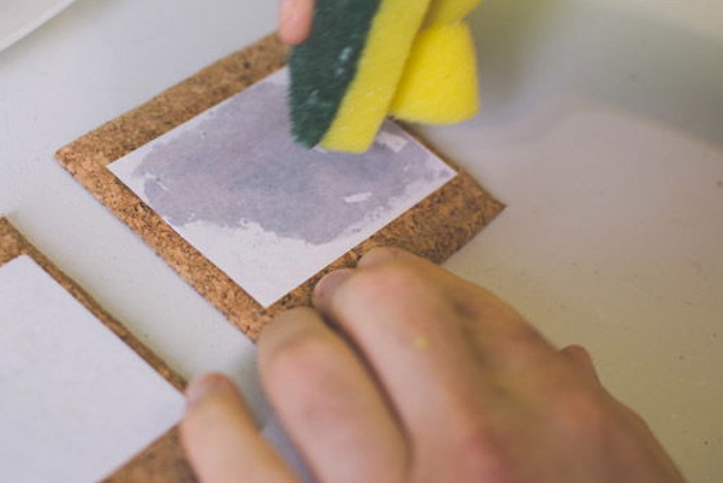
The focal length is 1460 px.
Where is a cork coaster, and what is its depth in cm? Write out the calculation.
Pixel: (197, 269)
Edges: (65, 146), (469, 240)
Apparent size = √((469 − 65)² + (240 − 146)²) = 415 px
Real size ≈ 11.8 cm
Distance from the camera = focal length × real size ÷ apparent size = 1460 × 11.8 ÷ 415 = 41.5 cm
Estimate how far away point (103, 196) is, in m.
0.409
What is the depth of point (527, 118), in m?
0.455
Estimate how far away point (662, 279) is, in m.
0.416
